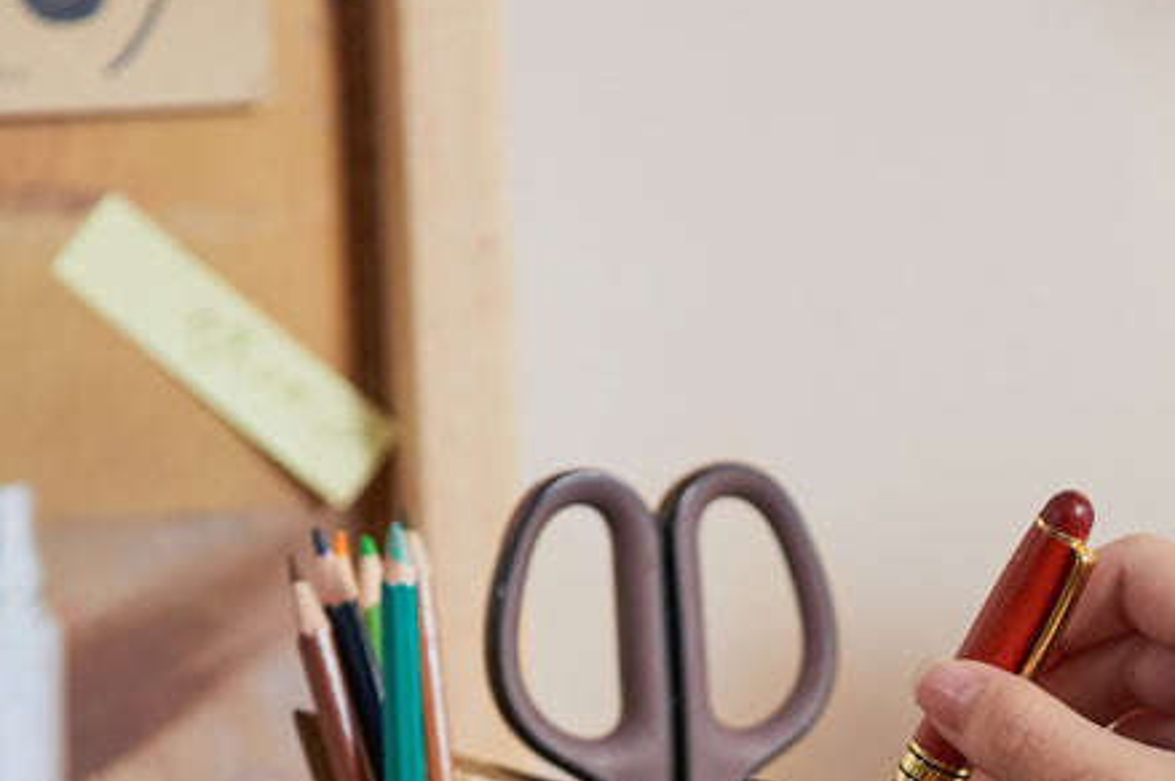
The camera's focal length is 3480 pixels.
Question: Tell me if the yellow sticky note is wider than 6cm.
Answer: Nope.

Question: The yellow sticky note, length end to end? Give it in cm. No need to be exact.
Answer: 10

Question: how far away is the green colored pencil at (402, 731) from the camera in this shot
Give it in cm. No need to be exact.
Answer: 71

